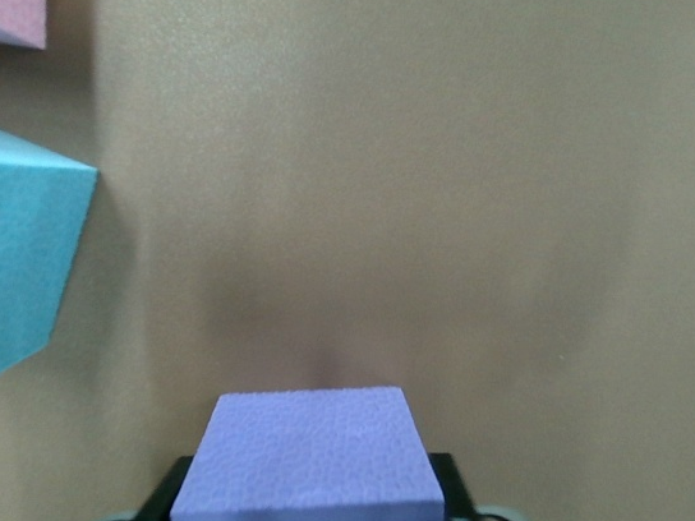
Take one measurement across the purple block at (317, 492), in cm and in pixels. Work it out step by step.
Physical size ≈ 5.9 cm
Edge pixels: (180, 492), (441, 492)
Size in pixels = 441 - 180 = 261 px
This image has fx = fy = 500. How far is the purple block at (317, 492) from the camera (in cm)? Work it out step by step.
Depth = focal length × physical size / size in pixels = 500 × 5.9 / 261 = 11.3 cm
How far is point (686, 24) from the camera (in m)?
0.146
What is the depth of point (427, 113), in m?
0.148
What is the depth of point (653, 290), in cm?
16.5
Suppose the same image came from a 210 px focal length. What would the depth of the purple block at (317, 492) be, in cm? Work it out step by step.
Depth = focal length × physical size / size in pixels = 210 × 5.9 / 261 = 4.7 cm
